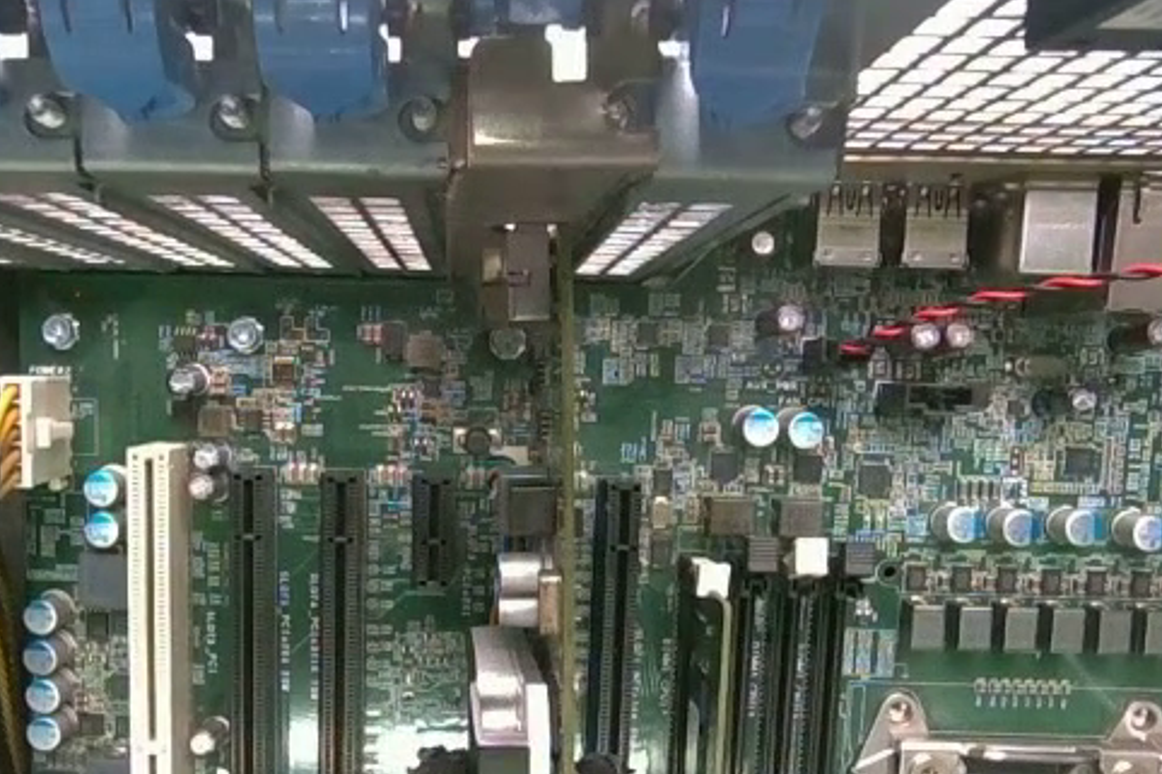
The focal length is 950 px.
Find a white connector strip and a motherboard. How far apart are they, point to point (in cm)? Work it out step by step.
White connector strip: at (157, 466), depth ≈ 20.2 cm
Motherboard: at (895, 587), depth ≈ 21.6 cm
Gap in the image plane ≈ 16.6 cm
Depth gap = 21.6 - 20.2 = 1.4 cm
Total distance = sqrt(gap in the image plane^2 + depth gap^2) = sqrt(16.6^2 + 1.4^2) = 16.7 cm
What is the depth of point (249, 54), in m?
0.101
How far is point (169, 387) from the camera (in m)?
0.204
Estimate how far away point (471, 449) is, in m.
0.211
